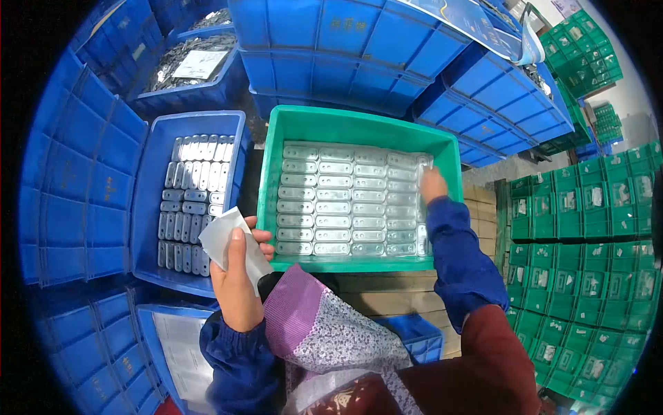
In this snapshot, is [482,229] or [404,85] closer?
[404,85]

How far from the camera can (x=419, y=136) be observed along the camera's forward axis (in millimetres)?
522

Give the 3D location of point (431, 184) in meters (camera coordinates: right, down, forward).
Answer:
(0.213, -0.083, 0.495)

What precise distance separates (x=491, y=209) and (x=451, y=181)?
0.60m

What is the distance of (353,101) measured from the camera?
23.78 inches

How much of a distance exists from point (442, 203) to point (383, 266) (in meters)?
0.18

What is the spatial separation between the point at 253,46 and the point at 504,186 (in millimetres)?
1314

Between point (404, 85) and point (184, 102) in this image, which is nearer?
point (404, 85)

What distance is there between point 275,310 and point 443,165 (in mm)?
548

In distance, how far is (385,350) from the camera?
33.1 centimetres

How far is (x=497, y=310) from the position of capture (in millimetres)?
230

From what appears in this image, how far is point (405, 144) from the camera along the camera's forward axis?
1.918 ft

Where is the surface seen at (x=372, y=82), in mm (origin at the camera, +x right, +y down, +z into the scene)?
(73, -368, 490)

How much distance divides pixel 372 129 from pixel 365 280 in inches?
21.17

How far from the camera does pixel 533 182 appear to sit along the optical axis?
778 millimetres

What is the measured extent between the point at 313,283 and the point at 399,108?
0.59 meters

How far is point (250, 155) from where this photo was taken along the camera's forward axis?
651 millimetres

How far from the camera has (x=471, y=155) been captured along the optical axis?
0.75 m

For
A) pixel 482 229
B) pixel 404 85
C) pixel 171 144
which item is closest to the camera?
pixel 404 85

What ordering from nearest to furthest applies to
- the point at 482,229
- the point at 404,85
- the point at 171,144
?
1. the point at 404,85
2. the point at 171,144
3. the point at 482,229

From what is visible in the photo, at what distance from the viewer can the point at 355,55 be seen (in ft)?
1.29

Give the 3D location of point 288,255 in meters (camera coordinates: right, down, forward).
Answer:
(-0.145, 0.096, 0.529)
